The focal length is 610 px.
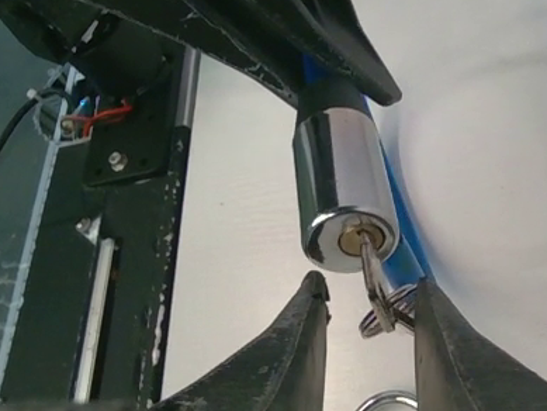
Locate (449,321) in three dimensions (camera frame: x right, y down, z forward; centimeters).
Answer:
(3.3, 2.2, 10.9)

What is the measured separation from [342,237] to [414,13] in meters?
0.339

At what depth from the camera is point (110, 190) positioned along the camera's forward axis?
0.482 meters

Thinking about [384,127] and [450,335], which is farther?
[384,127]

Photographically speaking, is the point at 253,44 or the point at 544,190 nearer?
the point at 253,44

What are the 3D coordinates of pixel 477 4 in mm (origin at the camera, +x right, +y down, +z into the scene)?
(144, -143, 416)

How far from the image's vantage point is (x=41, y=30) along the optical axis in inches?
16.56

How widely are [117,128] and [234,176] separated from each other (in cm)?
11.8

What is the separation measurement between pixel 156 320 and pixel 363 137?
0.285 meters

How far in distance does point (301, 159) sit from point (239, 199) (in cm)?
26.8

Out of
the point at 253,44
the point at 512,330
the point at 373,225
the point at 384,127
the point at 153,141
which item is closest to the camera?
the point at 373,225

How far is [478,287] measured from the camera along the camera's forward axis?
0.325 metres

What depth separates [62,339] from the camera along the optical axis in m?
0.434

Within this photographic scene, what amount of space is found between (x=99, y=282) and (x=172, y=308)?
0.066m

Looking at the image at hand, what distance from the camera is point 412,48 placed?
0.422 metres

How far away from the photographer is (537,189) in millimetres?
335

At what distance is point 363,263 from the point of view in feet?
0.474

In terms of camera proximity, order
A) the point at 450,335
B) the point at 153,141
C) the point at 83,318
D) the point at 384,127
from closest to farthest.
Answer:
the point at 450,335 < the point at 384,127 < the point at 83,318 < the point at 153,141

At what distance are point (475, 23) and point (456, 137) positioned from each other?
0.307 ft

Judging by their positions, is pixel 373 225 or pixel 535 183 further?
pixel 535 183

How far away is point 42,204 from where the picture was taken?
0.506m

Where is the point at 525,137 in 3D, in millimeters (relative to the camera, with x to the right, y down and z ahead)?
(154, -42, 354)

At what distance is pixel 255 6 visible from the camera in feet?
0.581
